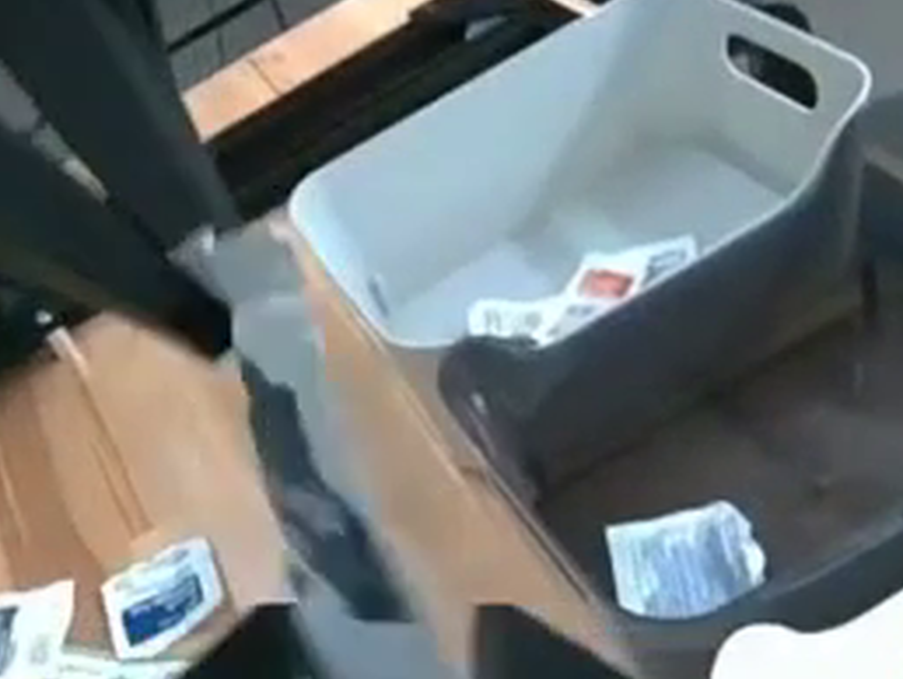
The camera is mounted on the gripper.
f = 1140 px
In a smallest-to-largest lineup, would putting the white bin located at column 614, row 141 after the thin white packet located at column 8, row 642 be a mistake?
no

Which side of centre, right or left, is the only one the thin white packet located at column 8, row 642 is present in?
left

Suppose a life-size photo of the white bin located at column 614, row 141 is scaled to the real-world size of the thin white packet located at column 8, row 642. Does it get enlarged?
no

A person stands in front of the camera, facing it. Which of their hands, right or left, is farther from the thin white packet located at column 8, row 642?
left

When adding a border on one side to centre the white bin located at column 614, row 141, which side is left without a border, right or left?
left

